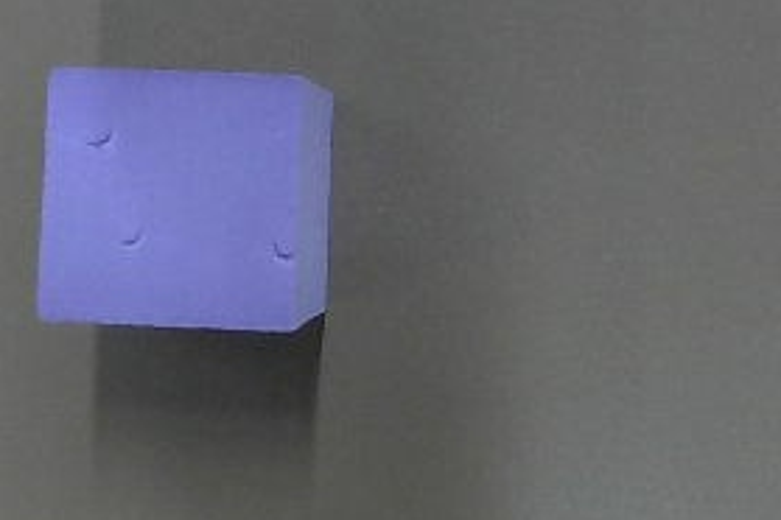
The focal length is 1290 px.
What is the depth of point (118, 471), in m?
0.360
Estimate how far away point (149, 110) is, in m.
0.302
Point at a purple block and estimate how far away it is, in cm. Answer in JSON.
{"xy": [183, 177], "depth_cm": 30.1}
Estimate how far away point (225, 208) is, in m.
0.299
